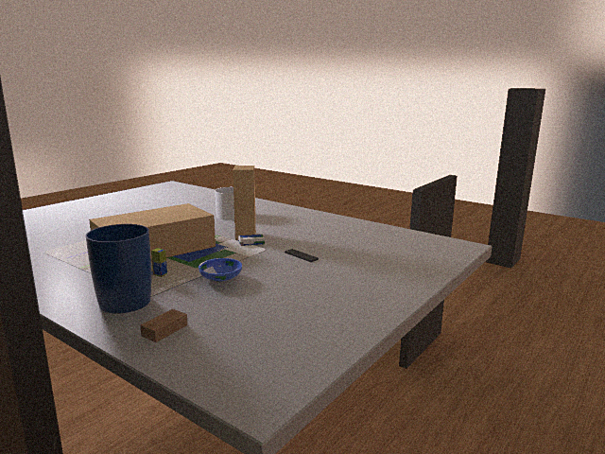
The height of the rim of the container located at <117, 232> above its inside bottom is 120 mm.
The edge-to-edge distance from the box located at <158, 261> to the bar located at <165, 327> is 179 mm.
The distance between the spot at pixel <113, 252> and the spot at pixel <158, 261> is 177 mm.
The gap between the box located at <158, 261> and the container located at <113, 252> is 66 mm.
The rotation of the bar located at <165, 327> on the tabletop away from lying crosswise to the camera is 57°.
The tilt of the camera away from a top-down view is 73°.
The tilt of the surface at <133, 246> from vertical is 0°.
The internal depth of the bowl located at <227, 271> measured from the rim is 22 mm.
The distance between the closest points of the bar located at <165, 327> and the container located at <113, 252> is 69 mm.
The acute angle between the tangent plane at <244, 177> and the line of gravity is 0°.
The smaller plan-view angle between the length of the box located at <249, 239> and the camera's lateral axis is 14°.
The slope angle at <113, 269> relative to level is 88°.
